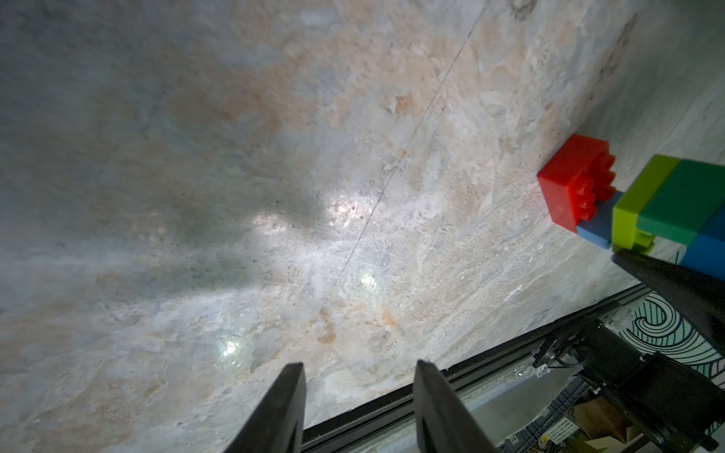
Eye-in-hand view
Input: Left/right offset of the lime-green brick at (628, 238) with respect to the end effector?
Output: 0.166 m right
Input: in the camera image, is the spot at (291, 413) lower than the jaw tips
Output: yes
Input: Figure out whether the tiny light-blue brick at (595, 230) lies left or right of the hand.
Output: right
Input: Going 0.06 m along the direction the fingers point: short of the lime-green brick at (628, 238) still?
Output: yes
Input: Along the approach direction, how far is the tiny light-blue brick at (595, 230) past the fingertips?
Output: around 0.088 m
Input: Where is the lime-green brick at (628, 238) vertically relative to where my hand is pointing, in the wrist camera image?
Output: 0.014 m up
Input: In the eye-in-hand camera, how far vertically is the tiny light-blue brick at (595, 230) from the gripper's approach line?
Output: 0.012 m up
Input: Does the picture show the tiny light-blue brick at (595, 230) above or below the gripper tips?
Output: above
